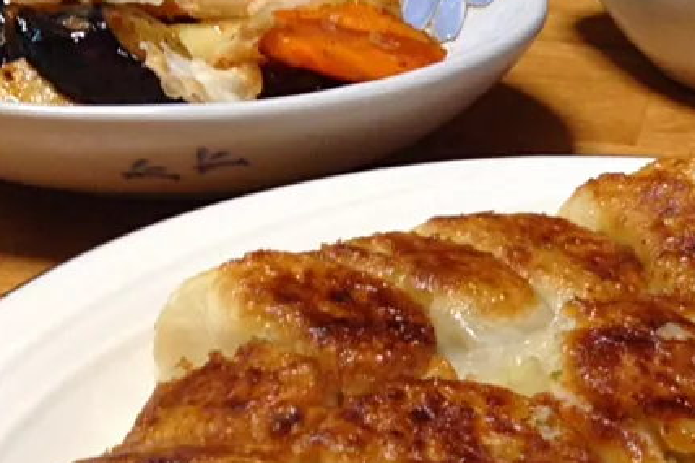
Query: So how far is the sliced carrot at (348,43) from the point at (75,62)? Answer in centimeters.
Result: approximately 6.5 cm
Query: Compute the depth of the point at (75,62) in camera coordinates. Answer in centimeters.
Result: approximately 54.0 cm
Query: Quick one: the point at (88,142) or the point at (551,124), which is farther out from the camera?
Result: the point at (551,124)
